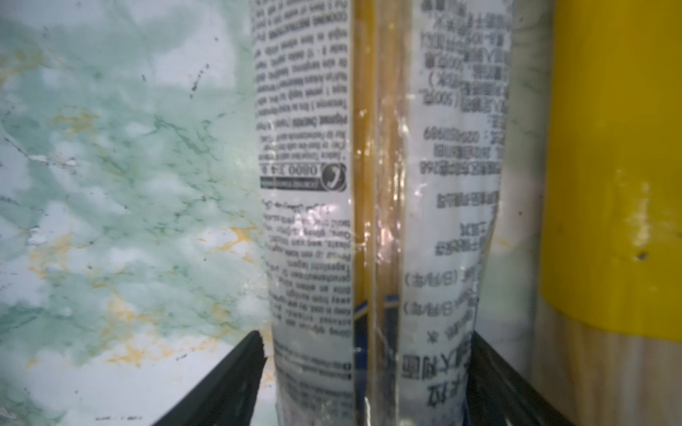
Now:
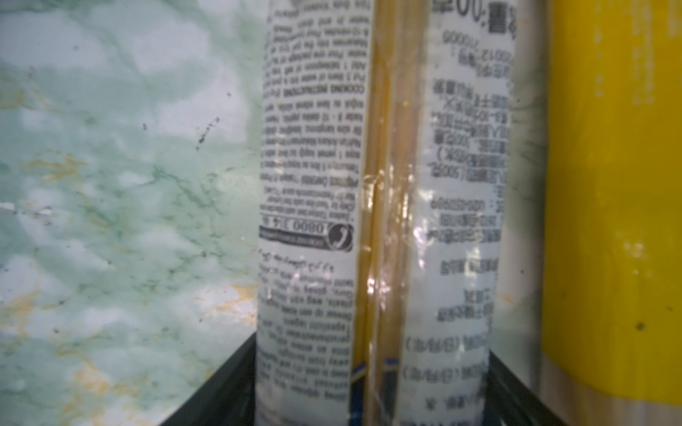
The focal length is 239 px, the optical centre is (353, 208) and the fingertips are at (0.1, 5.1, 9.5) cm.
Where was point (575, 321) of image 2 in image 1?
[569, 257]
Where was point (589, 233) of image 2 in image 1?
[588, 161]
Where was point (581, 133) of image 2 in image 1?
[582, 48]
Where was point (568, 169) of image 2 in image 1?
[568, 95]
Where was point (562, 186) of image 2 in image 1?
[562, 112]
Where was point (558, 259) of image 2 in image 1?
[554, 194]
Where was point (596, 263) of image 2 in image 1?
[595, 193]
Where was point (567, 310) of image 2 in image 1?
[561, 246]
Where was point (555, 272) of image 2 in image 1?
[551, 208]
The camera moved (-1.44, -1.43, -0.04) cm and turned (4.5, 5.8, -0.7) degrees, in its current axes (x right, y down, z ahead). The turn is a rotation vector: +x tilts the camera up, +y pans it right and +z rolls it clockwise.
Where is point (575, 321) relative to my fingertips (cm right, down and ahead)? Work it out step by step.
Match in image 1: (569, 257)
Lens distortion: small, but non-square pixels can throw off triangulation
Depth by eye: about 7.9 cm
Right of the camera: about 7.3 cm
Down from the camera: about 3.5 cm
From the fingertips = (right, down, depth) - fingertips = (7.3, 3.5, 7.9) - (0.1, 5.1, 9.5) = (7.2, -1.6, -1.6) cm
Would the fingertips close on that exact spot? no
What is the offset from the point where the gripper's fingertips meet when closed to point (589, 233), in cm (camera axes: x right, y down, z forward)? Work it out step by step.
Match in image 1: (588, 161)
Lens distortion: small, but non-square pixels can throw off triangulation
Depth by eye: about 7.7 cm
Right of the camera = (x - centre x) * depth / focal length = (589 - 353) * 7.7 / 239 = 7.6 cm
Down from the camera = (y - centre y) * depth / focal length = (233 - 208) * 7.7 / 239 = 0.8 cm
From the fingertips = (right, down, depth) - fingertips = (7.6, 0.8, 7.7) - (0.1, 5.1, 9.5) = (7.5, -4.3, -1.8) cm
Would the fingertips close on that exact spot? no
